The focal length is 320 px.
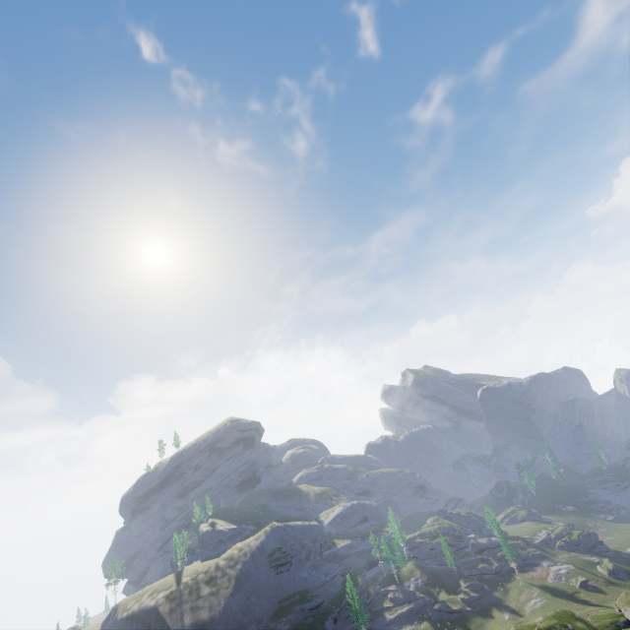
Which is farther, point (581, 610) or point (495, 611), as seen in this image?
point (495, 611)

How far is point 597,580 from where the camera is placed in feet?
258

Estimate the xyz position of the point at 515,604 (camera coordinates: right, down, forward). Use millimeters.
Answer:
(48888, 70749, 76875)

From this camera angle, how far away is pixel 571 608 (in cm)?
6956

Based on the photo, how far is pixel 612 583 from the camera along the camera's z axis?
7731 cm

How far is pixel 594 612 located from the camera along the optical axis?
65438 mm

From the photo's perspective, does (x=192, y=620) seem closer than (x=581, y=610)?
No

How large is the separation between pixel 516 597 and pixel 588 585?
1705cm

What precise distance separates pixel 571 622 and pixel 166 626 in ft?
277

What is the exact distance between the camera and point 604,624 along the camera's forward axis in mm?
41469

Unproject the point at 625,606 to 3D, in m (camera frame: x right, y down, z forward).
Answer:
(43.04, 40.45, 43.66)

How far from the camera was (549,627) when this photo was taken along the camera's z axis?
41.1 metres

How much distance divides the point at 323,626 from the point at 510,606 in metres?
45.9

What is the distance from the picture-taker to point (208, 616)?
252 ft

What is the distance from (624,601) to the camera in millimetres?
44281

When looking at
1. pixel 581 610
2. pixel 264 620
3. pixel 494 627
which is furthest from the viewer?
pixel 264 620

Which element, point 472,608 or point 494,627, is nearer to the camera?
point 494,627

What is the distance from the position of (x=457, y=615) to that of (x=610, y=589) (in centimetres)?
3638

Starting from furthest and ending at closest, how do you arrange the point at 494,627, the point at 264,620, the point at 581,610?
the point at 264,620 → the point at 494,627 → the point at 581,610

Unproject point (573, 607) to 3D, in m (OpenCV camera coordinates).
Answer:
(57.22, 64.85, 69.75)

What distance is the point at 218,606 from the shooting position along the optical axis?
78562 mm

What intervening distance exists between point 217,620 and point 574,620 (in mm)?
74957

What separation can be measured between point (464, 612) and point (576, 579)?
28.8 meters
